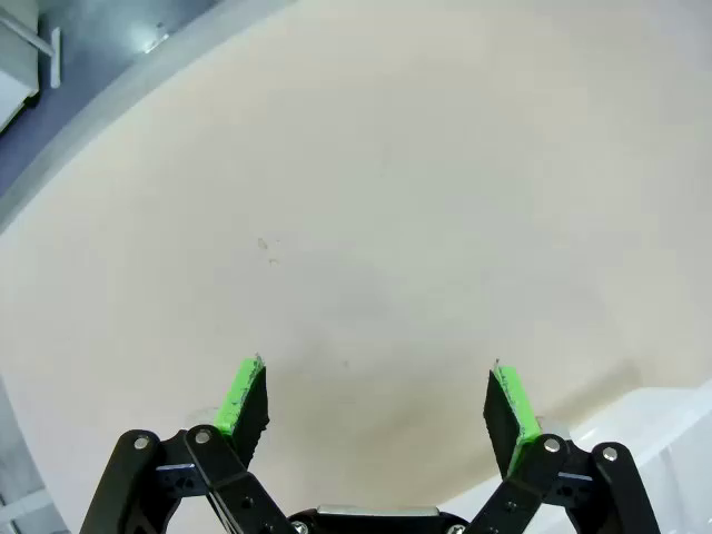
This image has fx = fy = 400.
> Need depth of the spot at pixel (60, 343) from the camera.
27.4 cm
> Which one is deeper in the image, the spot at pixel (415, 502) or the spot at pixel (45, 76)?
the spot at pixel (45, 76)
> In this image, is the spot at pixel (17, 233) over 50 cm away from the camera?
no
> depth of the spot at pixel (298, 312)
24.7 cm
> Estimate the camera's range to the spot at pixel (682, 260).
21.2 cm
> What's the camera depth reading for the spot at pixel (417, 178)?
24.4 cm
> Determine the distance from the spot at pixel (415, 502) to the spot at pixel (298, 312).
14.2 cm
